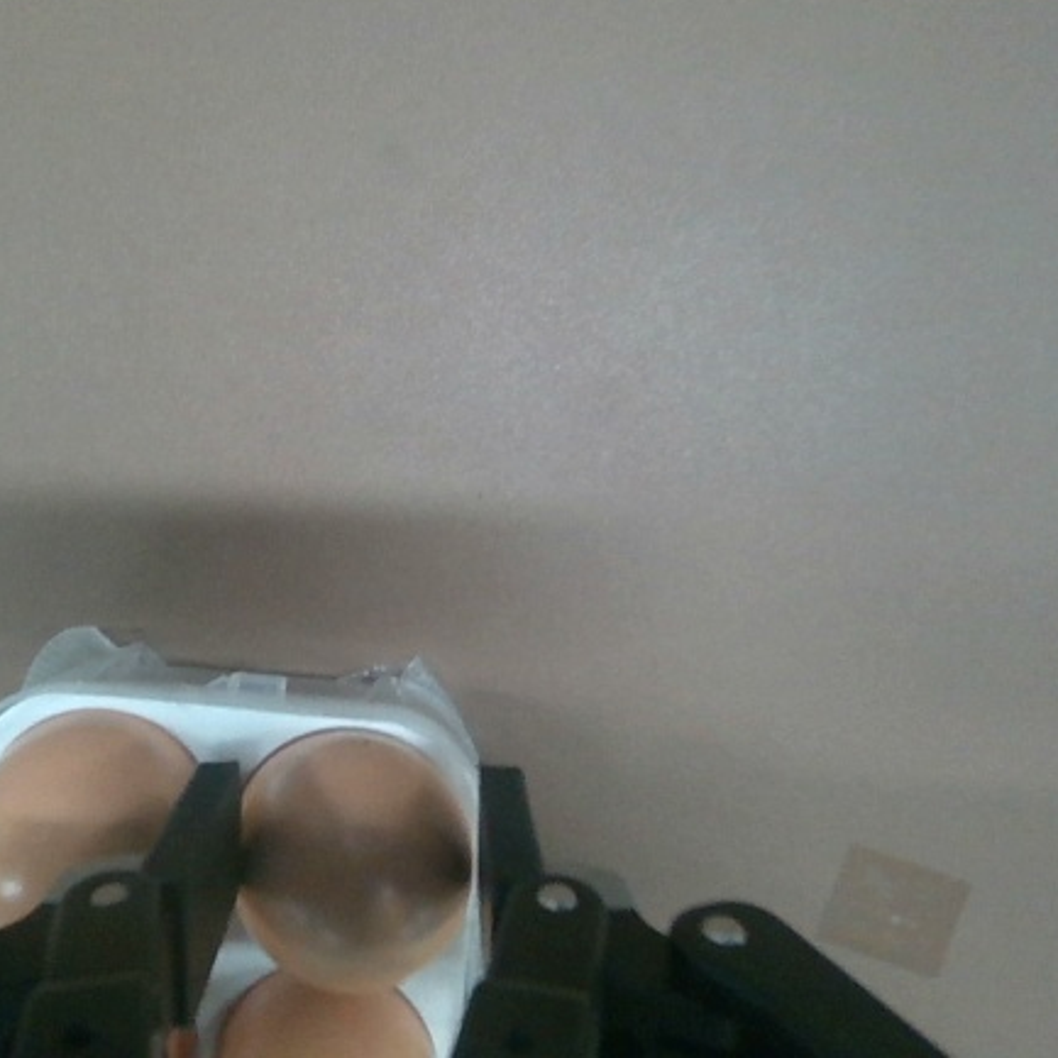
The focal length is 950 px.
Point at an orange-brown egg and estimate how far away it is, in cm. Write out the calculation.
Position in the image: (355, 893)
Edges: (356, 731), (356, 990)
Size in pixels = 990 - 731 = 259 px
True size ≈ 4.1 cm
Distance = focal length × true size / size in pixels = 950 × 4.1 / 259 = 15.0 cm
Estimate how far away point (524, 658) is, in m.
0.209
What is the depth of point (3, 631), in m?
0.208
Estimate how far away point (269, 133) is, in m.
0.205
